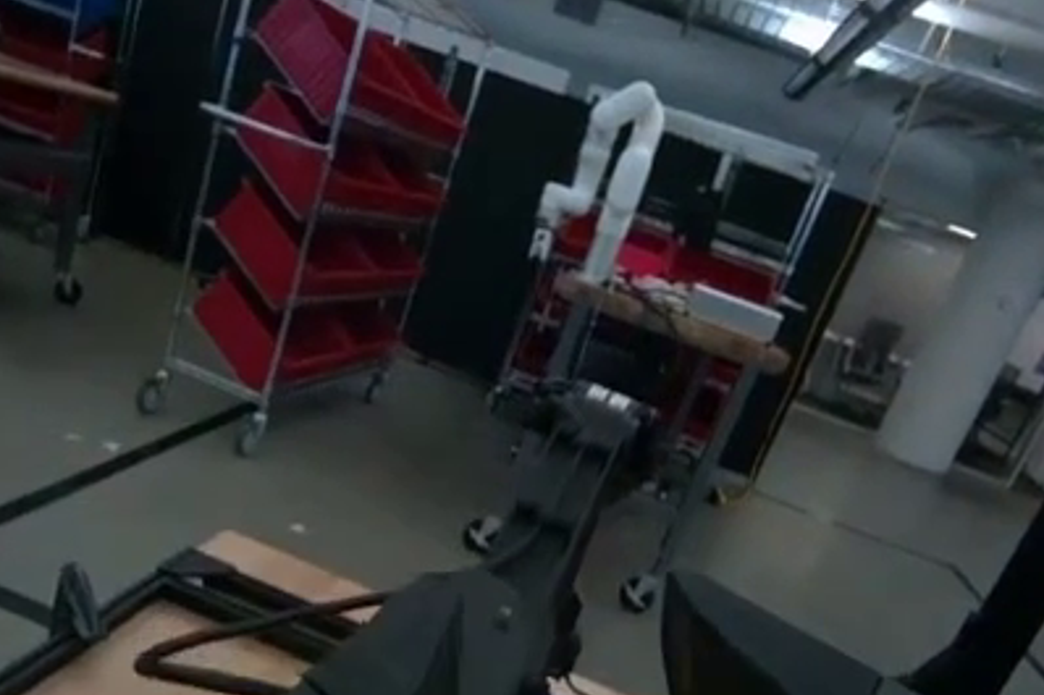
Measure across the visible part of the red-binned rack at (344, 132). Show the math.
Actual size ≈ 96.8 cm
Edges: (199, 187), (422, 256)
Size in the image = √((422 - 199)² + (256 - 187)²) = 233 px
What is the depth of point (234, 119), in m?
2.653
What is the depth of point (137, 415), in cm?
297.8
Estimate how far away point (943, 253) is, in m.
5.381
